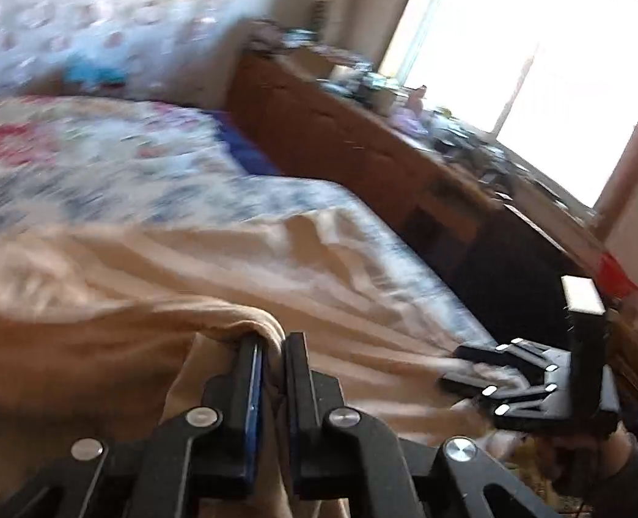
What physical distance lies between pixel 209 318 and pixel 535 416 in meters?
0.260

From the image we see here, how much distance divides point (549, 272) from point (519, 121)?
112.3 cm

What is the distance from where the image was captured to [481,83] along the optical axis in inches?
65.58

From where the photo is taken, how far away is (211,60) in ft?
6.527

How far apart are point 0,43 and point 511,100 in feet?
8.352

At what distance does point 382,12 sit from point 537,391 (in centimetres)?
219.2

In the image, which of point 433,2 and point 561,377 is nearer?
point 561,377

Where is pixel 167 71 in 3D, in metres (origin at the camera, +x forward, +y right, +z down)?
(1.842, -0.854, -1.087)

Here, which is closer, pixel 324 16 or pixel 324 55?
pixel 324 55

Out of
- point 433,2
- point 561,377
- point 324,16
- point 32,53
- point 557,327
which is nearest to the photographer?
point 561,377

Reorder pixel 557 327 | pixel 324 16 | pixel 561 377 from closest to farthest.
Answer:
1. pixel 561 377
2. pixel 557 327
3. pixel 324 16

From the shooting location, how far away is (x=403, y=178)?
1495mm

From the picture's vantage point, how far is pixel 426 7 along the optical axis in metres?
1.750

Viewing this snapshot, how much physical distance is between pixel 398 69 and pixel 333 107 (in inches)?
25.05

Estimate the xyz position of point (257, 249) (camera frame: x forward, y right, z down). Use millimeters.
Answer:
(372, -61, -9)

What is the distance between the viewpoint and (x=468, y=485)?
0.189 ft

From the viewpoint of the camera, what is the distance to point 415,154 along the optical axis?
144.4cm

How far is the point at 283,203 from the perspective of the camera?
50.2 cm

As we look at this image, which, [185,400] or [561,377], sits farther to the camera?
[561,377]

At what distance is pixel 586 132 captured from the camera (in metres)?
1.349

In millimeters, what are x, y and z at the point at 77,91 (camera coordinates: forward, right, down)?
(1437, -1176, -833)

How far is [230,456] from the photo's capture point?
68 millimetres

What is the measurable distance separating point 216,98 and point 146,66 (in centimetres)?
54.5
